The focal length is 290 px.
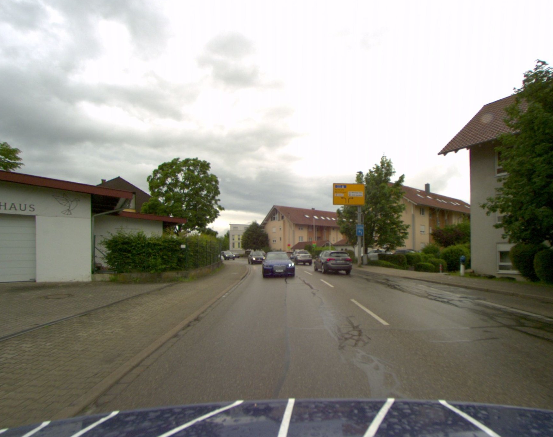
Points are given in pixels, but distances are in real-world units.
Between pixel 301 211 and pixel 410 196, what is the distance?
36.9 metres

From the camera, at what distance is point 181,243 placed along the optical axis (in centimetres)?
1416

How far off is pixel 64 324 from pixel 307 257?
956 inches

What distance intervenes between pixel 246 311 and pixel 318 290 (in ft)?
13.9

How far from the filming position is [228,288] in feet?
41.8

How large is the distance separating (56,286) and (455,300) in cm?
1416

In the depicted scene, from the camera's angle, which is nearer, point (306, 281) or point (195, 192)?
point (306, 281)

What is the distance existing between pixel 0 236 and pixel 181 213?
1596 cm

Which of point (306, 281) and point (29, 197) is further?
point (306, 281)

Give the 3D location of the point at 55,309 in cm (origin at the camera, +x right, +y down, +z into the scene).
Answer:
(-585, 245, 792)

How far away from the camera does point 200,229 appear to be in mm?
32132

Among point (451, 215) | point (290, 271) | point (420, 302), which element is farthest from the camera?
point (451, 215)

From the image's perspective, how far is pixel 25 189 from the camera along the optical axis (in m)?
11.3

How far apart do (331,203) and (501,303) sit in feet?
54.8

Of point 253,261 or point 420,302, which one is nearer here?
point 420,302

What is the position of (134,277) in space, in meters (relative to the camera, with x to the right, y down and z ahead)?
(-6.01, 2.58, 12.72)

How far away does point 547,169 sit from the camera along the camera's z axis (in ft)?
30.5

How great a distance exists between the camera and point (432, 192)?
58390mm

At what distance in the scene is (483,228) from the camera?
1665 cm

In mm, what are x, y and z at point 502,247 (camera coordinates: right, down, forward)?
(12831, 1633, 15858)

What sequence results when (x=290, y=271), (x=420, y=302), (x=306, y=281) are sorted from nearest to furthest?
(x=420, y=302) < (x=306, y=281) < (x=290, y=271)

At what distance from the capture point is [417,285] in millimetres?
12912

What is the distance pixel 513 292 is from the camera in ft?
33.2
